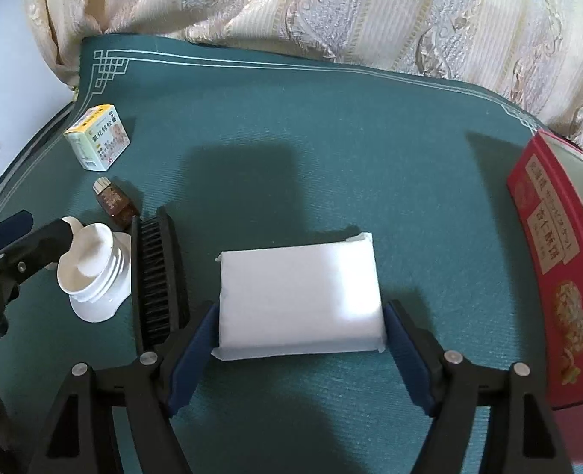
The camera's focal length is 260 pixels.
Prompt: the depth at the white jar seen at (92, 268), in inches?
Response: 4.5

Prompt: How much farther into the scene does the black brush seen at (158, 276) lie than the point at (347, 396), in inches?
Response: 0.9

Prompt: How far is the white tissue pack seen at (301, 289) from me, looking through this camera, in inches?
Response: 4.4

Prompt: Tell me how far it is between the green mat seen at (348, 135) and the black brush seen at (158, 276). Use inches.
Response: 6.9

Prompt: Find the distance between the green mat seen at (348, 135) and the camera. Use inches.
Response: 8.0

